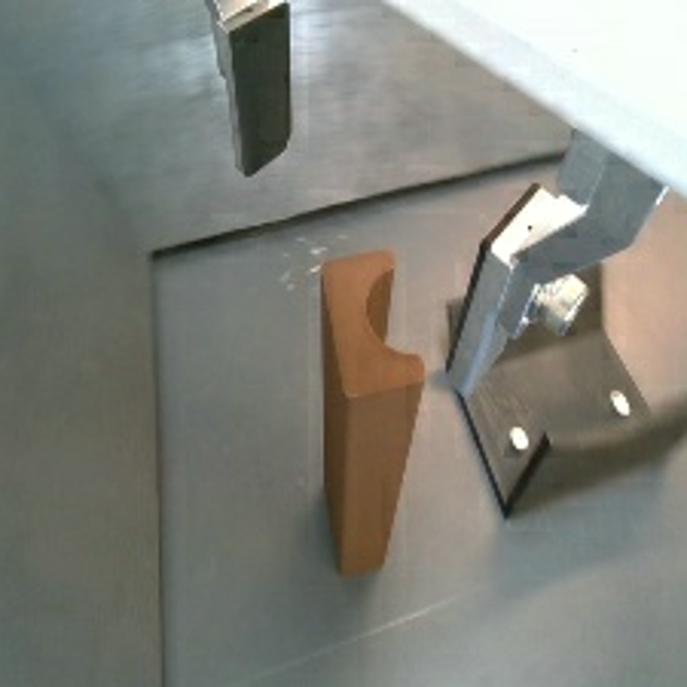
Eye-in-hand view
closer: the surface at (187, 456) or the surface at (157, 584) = surface at (157, 584)
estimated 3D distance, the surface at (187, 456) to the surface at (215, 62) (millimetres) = 234
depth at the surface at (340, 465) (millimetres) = 203
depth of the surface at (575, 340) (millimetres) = 353
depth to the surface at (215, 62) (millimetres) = 377
